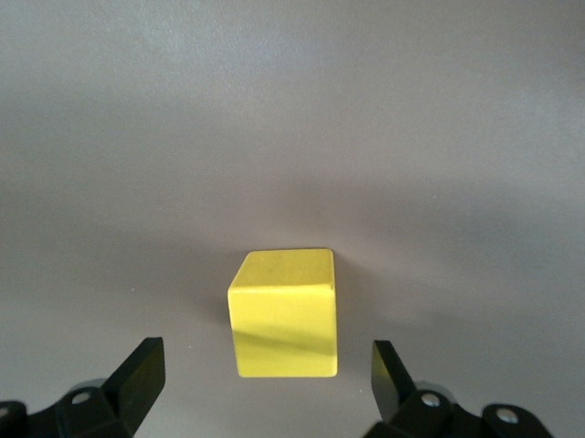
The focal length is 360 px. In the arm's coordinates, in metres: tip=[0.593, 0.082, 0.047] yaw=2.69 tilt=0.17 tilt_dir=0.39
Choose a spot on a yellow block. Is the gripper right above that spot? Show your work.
Yellow block: pixel (281, 294)
Going straight down, the gripper lands at: (272, 346)
Offset right in the picture ≈ 0.004 m
Offset up in the picture ≈ 0.028 m
Picture right, in the arm's axes = (cos(yaw), sin(yaw)) = (cos(2.69), sin(2.69)) = (-0.900, 0.436)
Picture up, in the arm's axes = (-sin(yaw), cos(yaw)) = (-0.436, -0.900)
Move = offset right × picture right + offset up × picture up = 0.004 × (-0.900, 0.436) + 0.028 × (-0.436, -0.900) = (-0.016, -0.023) m
Target = tip + move = (0.593, 0.082) + (-0.016, -0.023) = (0.577, 0.059) m
Distance to move = √((-0.016)² + (-0.023)²) = 0.028 m
Lined up (within 0.02 m)? 0.028 ≥ 0.02, so no
